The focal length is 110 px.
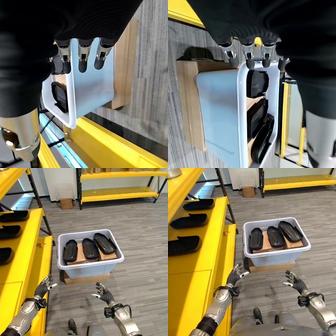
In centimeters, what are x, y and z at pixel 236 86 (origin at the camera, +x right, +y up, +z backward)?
(-4.1, -0.7, -29.7)

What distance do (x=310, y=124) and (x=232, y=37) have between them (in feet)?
0.36

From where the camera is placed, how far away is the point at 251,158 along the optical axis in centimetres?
45.7

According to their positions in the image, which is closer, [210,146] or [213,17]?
[213,17]

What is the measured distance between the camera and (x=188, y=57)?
0.51 m

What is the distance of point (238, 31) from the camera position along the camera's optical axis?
3.24 inches

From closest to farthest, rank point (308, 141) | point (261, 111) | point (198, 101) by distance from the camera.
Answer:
point (308, 141) → point (198, 101) → point (261, 111)

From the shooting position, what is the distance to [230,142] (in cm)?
35.0

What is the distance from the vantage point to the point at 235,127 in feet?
1.06

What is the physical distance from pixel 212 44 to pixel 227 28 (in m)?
0.58

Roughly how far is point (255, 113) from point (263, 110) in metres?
0.14

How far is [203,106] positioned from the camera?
0.43m

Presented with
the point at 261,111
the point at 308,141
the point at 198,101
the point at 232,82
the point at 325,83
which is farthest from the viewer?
the point at 261,111

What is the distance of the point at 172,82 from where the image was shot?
0.47 metres

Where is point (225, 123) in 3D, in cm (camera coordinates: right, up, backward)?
(-8.4, -12.8, -35.3)

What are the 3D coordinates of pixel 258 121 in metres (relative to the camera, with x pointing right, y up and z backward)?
(0.031, -0.178, -0.507)

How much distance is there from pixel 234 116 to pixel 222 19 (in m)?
0.28

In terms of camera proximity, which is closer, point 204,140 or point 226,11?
point 226,11

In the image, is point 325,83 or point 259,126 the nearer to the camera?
point 325,83

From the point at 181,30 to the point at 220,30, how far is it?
50.3 cm

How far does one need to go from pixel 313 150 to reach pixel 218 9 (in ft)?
0.33

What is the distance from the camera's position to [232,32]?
8.5 centimetres

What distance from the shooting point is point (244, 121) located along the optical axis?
1.007ft
